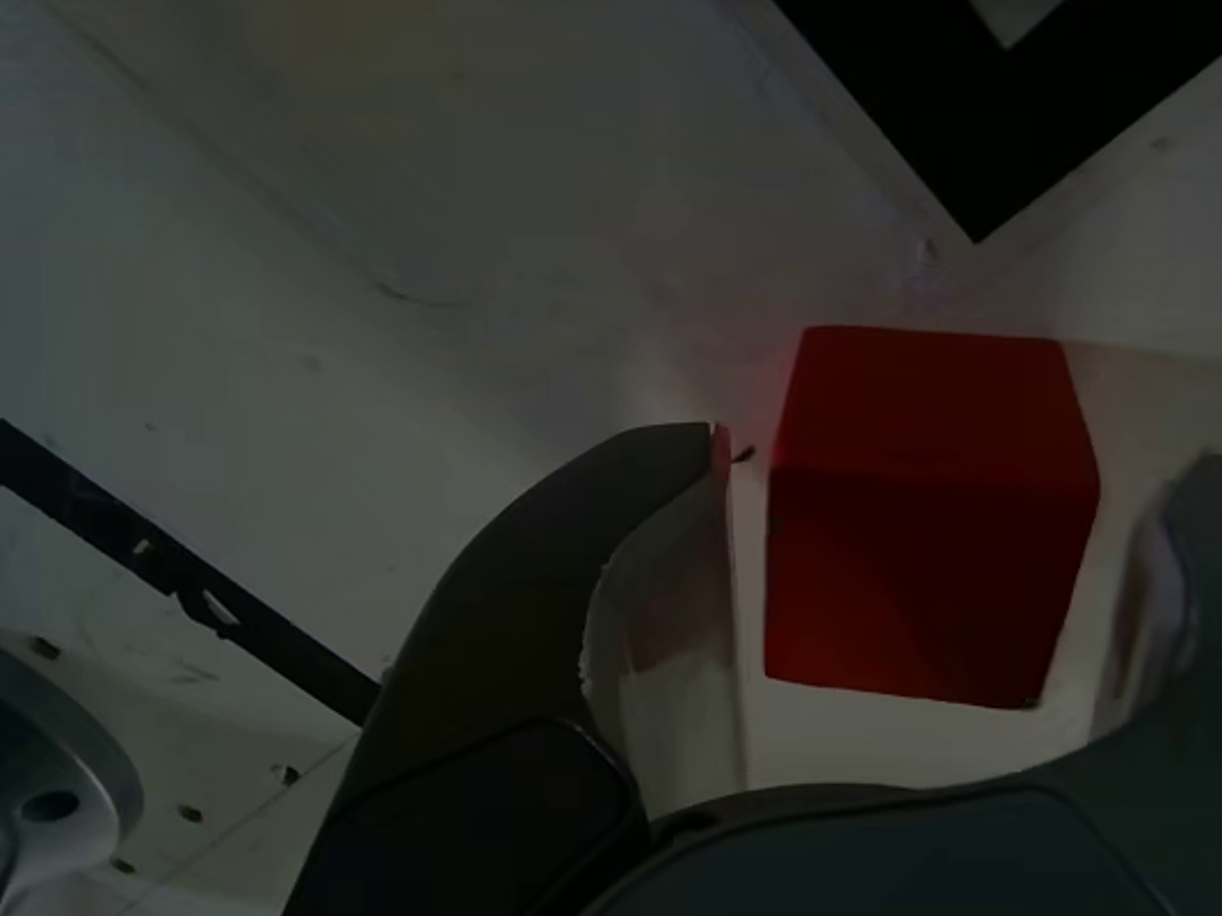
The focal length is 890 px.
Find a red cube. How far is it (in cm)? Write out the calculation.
Location: (921, 517)
Endpoints: (769, 507), (1090, 528)
Span in pixels = √((1090 - 769)² + (528 - 507)²) = 322 px
Real span ≈ 3.8 cm
Distance = focal length × real span / span in pixels = 890 × 3.8 / 322 = 10.5 cm
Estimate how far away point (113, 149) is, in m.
0.146
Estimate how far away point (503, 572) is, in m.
0.089
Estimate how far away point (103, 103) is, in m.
0.141
